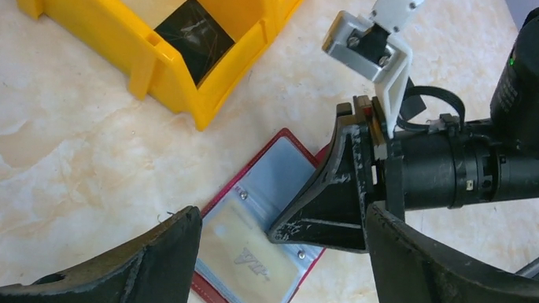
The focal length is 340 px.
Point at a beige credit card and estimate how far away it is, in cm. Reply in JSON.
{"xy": [250, 264], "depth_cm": 27.3}
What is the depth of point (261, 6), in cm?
27.4
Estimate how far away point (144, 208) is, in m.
0.246
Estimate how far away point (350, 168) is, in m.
0.224
